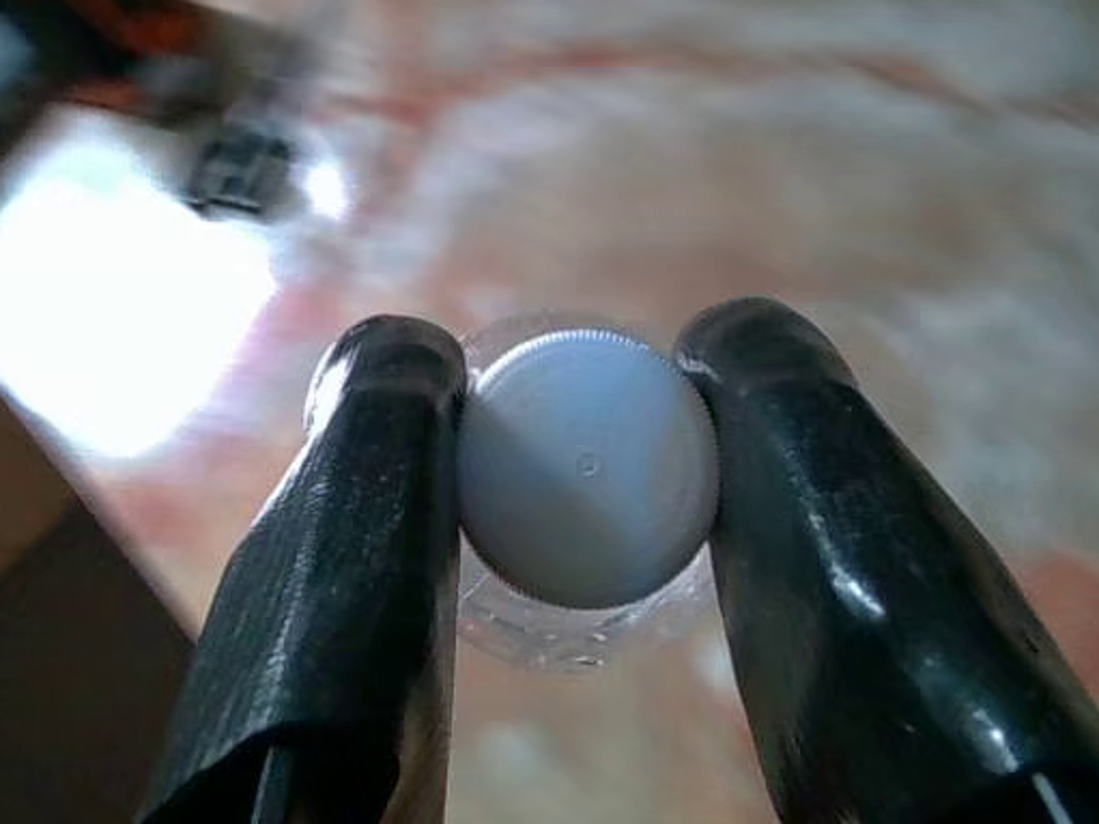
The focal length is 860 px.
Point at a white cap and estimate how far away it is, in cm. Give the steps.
Location: (586, 435)
Edge pixels: (588, 330), (588, 607)
Apparent span = 607 − 330 = 277 px
Physical span ≈ 2.8 cm
Distance from the camera = focal length × physical span ÷ apparent span = 860 × 2.8 ÷ 277 = 8.7 cm
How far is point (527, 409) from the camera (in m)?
0.088
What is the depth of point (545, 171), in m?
0.341
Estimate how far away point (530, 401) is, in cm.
8.8
